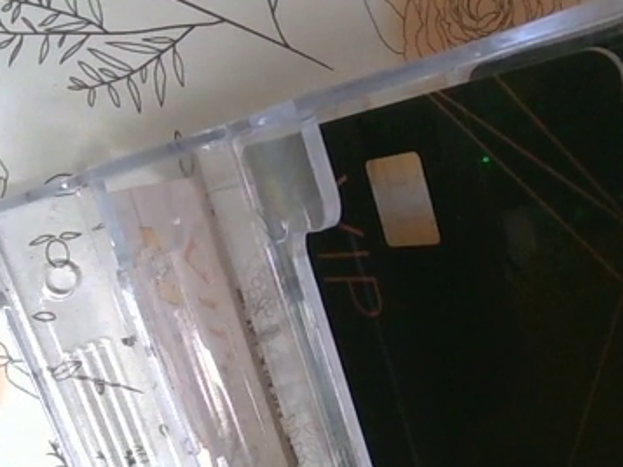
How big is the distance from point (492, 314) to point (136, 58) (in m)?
0.095

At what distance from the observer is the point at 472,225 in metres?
0.073

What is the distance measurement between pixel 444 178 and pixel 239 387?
8.4 centimetres

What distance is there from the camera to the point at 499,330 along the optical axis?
0.244 feet

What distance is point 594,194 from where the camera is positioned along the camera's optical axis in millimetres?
63

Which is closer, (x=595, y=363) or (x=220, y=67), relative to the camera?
(x=595, y=363)

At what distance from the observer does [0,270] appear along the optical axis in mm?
137

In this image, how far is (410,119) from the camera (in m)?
0.075

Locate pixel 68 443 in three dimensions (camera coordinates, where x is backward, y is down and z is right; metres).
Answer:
(-0.143, 0.045, -0.052)

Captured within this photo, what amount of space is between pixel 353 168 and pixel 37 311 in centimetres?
8.7

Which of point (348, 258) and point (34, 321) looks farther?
point (34, 321)

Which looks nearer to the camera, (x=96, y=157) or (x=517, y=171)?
(x=517, y=171)

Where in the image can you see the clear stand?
(154, 335)

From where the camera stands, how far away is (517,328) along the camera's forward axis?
73 mm

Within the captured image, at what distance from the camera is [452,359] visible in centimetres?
8.1

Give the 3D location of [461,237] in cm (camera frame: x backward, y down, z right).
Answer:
(-7.4, 0.1, 1.6)

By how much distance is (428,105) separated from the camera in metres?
0.073

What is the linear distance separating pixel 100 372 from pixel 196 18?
76mm
